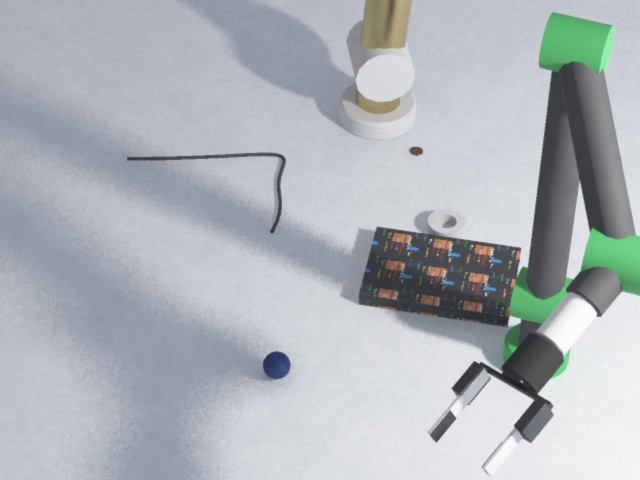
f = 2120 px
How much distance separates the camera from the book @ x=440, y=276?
Roughly 3.16 m
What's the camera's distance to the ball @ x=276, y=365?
Roughly 3.00 m
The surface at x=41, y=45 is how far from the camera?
Roughly 3.59 m
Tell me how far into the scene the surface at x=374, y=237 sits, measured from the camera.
Roughly 3.22 m
